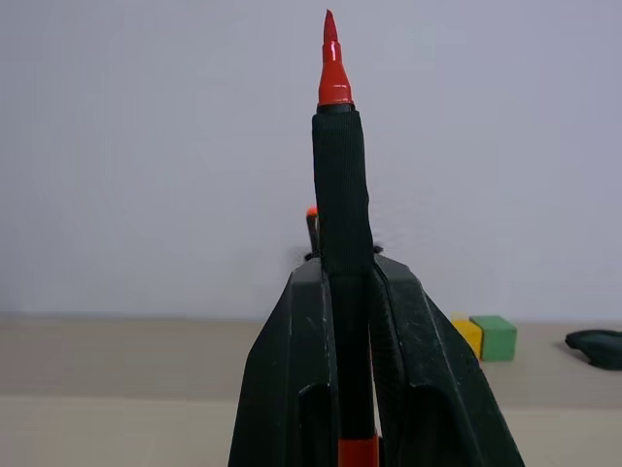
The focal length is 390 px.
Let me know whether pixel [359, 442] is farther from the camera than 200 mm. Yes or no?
No.

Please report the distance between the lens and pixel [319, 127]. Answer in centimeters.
Somewhere near 9.5 cm.

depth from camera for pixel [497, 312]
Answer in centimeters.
Approximately 54.9 cm.

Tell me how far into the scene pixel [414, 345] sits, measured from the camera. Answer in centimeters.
I'd say 6.2 cm.

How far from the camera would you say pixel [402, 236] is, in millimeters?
Looks like 534 mm.

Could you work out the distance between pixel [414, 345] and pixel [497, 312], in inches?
Estimated: 21.8 in.

